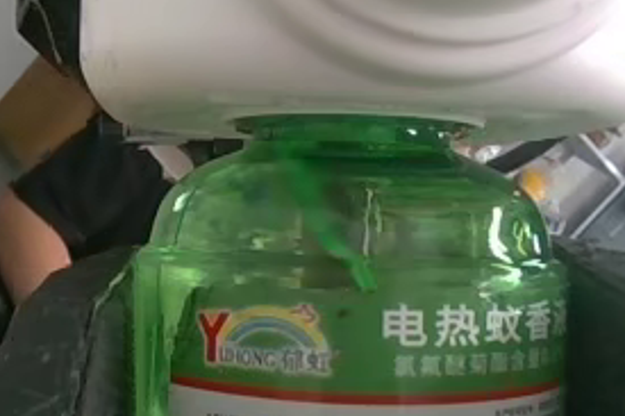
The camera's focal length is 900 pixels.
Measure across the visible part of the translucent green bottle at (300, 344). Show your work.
Real span: about 4.2 cm
Edges: (132, 344), (564, 344)
Span in the image = 564 - 132 = 432 px
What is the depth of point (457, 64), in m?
0.075
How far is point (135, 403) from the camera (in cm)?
8.8
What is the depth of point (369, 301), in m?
0.079
